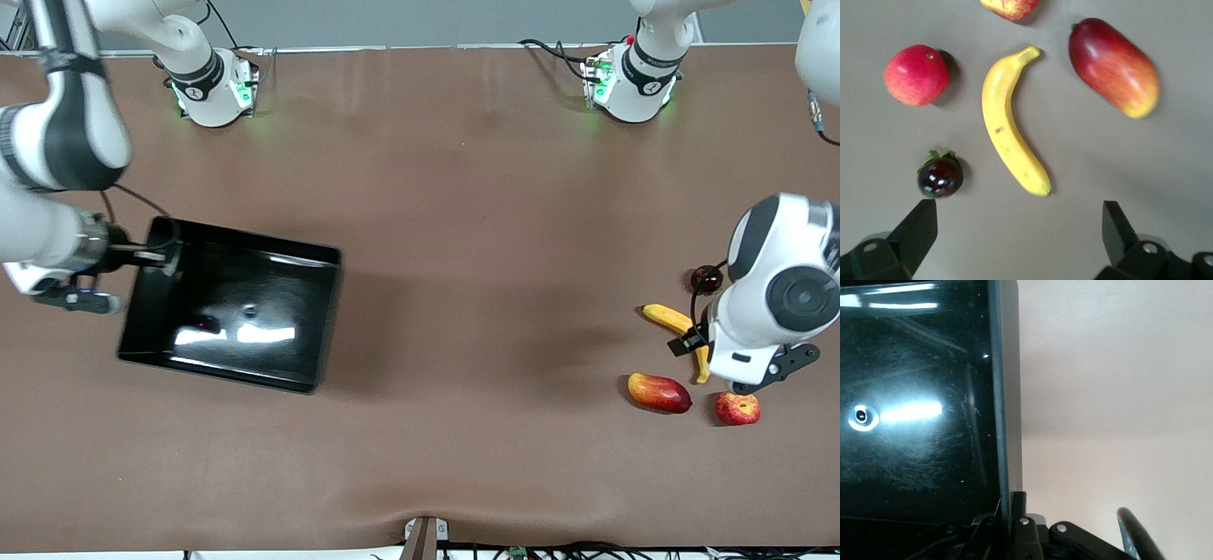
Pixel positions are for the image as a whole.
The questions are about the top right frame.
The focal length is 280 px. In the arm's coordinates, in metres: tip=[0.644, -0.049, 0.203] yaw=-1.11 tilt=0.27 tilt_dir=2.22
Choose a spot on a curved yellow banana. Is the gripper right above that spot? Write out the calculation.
Curved yellow banana: at (1010, 124)
Spot straight below the gripper: (1072, 134)
Offset right in the image ≈ -0.075 m
Offset up in the image ≈ 0.016 m
Image right, in the arm's axes = (cos(yaw), sin(yaw)) = (cos(-1.11), sin(-1.11)) = (0.445, -0.896)
Image up, in the arm's axes = (-sin(yaw), cos(yaw)) = (0.896, 0.445)
Move = offset right × image right + offset up × image up = -0.075 × (0.445, -0.896) + 0.016 × (0.896, 0.445) = (-0.019, 0.074) m
Target = tip + move = (0.644, -0.049) + (-0.019, 0.074) = (0.625, 0.025) m
Length of the move = √((-0.019)² + 0.074²) = 0.076 m
Lined up (within 0.02 m)? 0.076 ≥ 0.02, so no
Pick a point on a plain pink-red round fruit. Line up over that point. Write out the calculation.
Plain pink-red round fruit: at (916, 75)
Spot straight below the gripper: (1072, 134)
Offset right in the image ≈ -0.180 m
Offset up in the image ≈ 0.080 m
Image right, in the arm's axes = (cos(yaw), sin(yaw)) = (cos(-1.11), sin(-1.11)) = (0.445, -0.896)
Image up, in the arm's axes = (-sin(yaw), cos(yaw)) = (0.896, 0.445)
Move = offset right × image right + offset up × image up = -0.180 × (0.445, -0.896) + 0.080 × (0.896, 0.445) = (-0.008, 0.197) m
Target = tip + move = (0.644, -0.049) + (-0.008, 0.197) = (0.636, 0.148) m
Length of the move = √((-0.008)² + 0.197²) = 0.197 m
Lined up before the move (within 0.02 m)? 0.197 ≥ 0.02, so no
